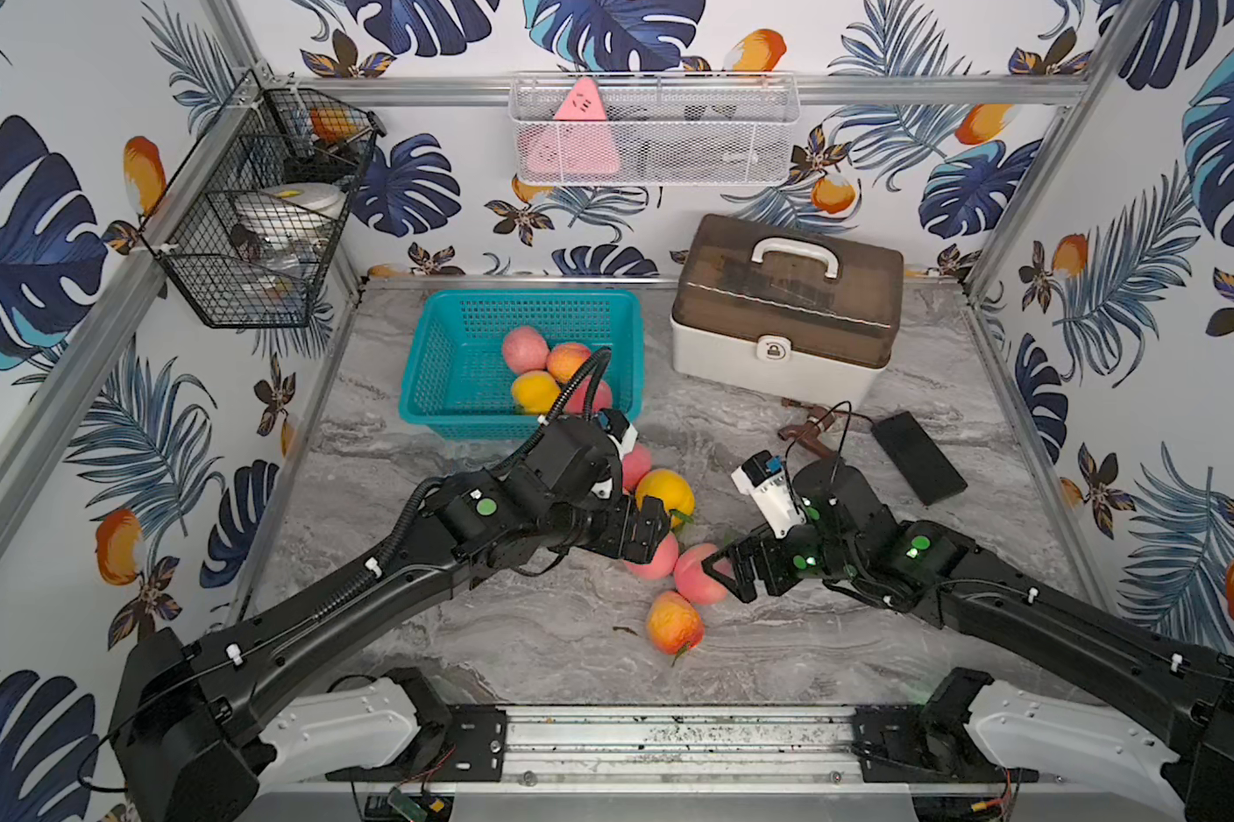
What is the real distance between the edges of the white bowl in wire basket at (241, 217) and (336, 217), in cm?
11.7
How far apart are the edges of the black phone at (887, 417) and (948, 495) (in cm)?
14.0
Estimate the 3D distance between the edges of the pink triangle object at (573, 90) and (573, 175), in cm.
11.4
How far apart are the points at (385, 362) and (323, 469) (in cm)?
21.8
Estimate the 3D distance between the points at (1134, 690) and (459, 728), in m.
0.664
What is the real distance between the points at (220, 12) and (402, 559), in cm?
78.5
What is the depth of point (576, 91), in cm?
90.3
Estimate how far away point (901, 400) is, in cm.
107.9
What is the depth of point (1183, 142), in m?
0.799
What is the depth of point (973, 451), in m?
1.015
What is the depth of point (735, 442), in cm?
103.0
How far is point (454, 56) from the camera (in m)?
0.930
